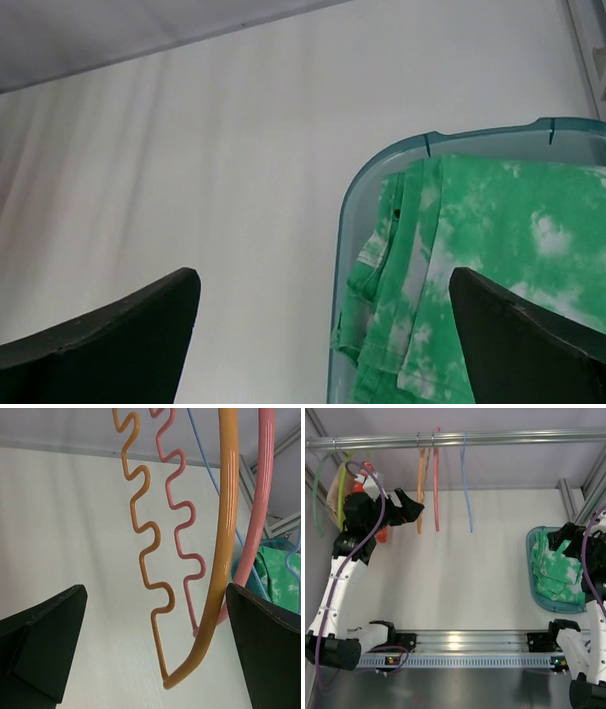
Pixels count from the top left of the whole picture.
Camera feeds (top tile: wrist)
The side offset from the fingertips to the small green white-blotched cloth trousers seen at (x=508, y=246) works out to 5.1 in right.
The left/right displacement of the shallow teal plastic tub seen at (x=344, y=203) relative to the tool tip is 0.5 in right.
